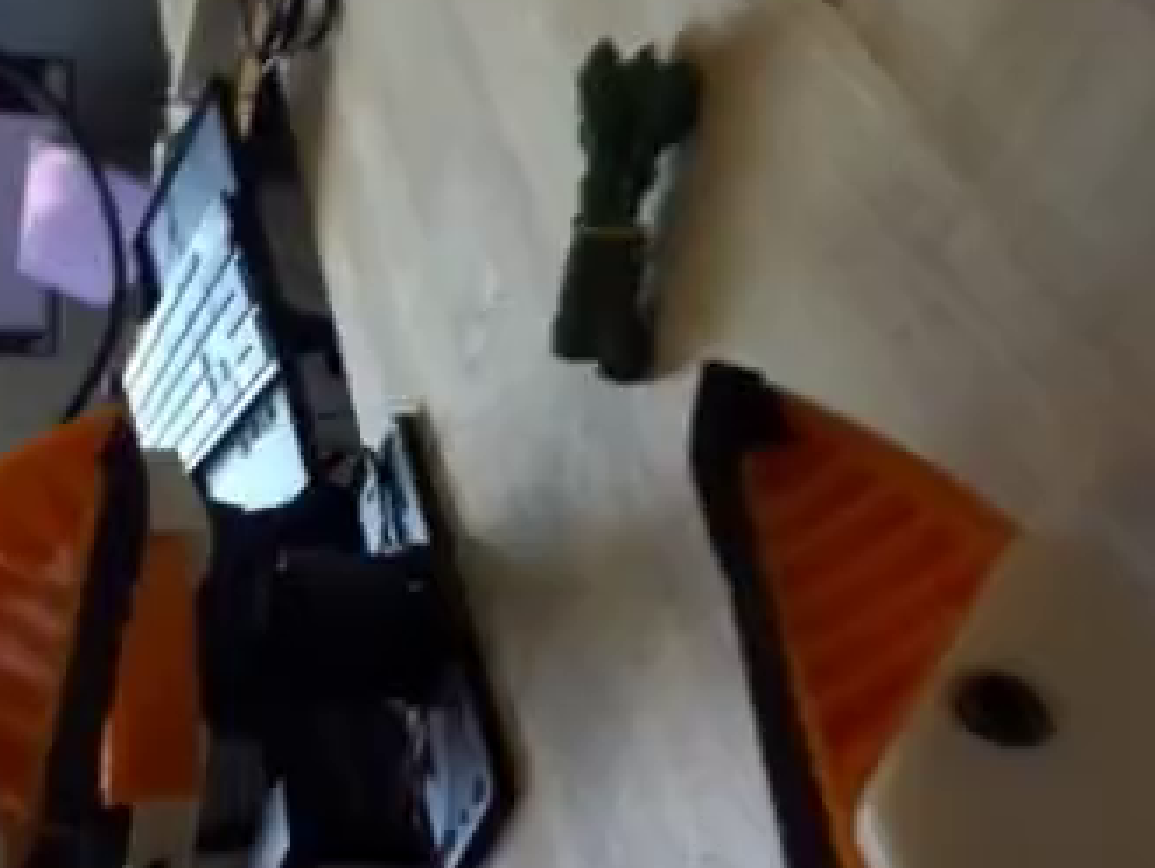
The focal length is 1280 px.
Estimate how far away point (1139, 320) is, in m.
0.238
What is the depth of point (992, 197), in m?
0.276
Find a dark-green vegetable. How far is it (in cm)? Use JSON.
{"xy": [617, 197], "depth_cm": 39.8}
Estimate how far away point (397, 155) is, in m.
0.680
